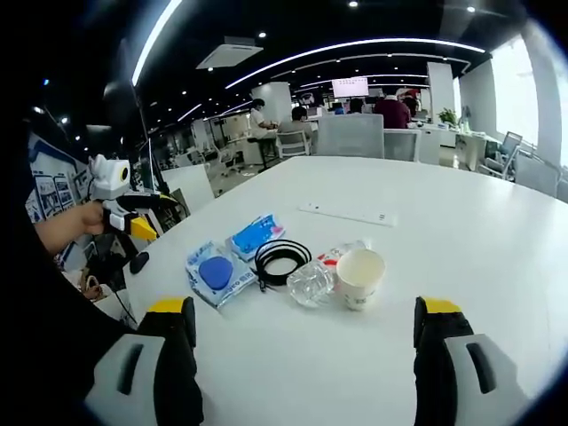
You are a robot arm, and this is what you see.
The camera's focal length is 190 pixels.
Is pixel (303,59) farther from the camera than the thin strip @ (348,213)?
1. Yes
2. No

1

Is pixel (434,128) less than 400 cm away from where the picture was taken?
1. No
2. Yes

2

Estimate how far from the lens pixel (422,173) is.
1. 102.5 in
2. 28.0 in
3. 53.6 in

2

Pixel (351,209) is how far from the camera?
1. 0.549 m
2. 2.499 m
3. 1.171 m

1

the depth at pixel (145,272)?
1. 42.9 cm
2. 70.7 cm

1

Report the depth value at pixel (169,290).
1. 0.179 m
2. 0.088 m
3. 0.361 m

3

